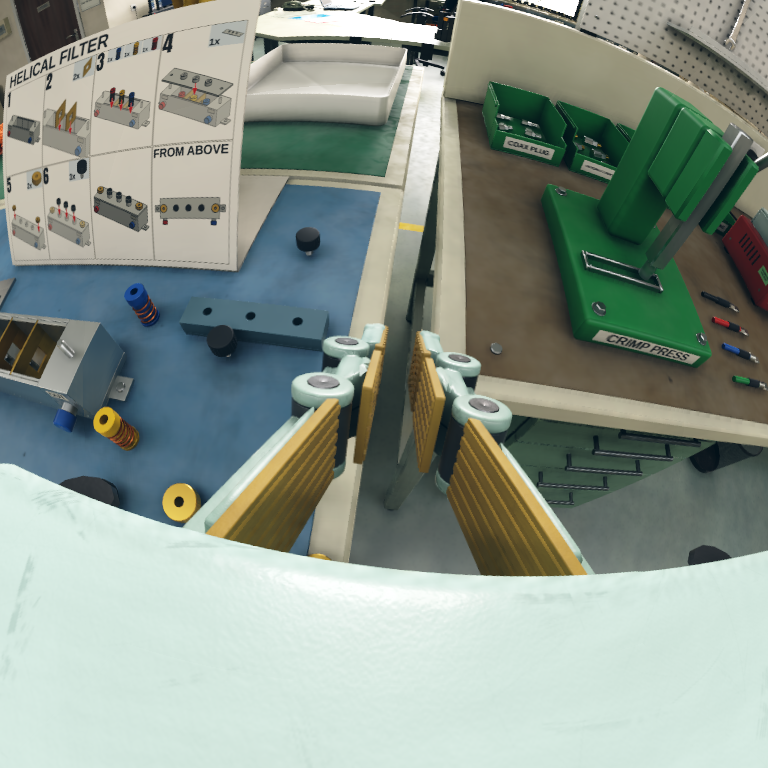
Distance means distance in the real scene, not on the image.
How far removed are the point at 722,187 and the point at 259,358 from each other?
484mm

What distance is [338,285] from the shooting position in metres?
0.378

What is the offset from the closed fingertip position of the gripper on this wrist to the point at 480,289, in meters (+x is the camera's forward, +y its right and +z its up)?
(0.192, 0.096, 0.093)

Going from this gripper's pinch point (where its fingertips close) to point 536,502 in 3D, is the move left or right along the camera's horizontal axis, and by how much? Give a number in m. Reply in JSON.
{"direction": "right", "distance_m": 0.028}

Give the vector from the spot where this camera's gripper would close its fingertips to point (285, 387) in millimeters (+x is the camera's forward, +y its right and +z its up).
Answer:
(121, -92, -11)

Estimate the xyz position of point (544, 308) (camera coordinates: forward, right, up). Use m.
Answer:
(0.388, 0.175, 0.082)

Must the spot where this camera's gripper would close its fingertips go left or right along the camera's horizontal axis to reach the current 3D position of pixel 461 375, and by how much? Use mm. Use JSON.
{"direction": "right", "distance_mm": 26}

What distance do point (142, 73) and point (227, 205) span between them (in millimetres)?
197

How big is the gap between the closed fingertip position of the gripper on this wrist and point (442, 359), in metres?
0.036

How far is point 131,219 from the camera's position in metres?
0.343

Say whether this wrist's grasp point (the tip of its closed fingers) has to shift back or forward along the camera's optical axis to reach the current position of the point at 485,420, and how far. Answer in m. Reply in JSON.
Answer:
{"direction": "back", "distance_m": 0.082}

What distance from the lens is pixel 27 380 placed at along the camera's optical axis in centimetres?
23.8

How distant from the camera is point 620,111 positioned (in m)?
0.591

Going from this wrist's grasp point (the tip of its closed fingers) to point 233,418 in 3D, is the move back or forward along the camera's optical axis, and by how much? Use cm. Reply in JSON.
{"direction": "forward", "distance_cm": 10.4}

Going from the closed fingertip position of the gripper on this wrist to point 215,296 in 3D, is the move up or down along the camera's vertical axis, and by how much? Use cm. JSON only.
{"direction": "up", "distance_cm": 8.2}

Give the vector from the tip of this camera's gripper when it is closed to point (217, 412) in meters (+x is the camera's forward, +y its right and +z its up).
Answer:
(0.105, -0.149, -0.033)

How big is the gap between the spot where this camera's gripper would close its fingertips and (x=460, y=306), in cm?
20.6

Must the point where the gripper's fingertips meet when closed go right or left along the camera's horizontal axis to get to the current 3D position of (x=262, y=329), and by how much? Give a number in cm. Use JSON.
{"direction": "left", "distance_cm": 11.4}

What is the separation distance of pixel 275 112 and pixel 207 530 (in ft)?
2.348

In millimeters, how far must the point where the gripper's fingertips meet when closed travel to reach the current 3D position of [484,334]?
192
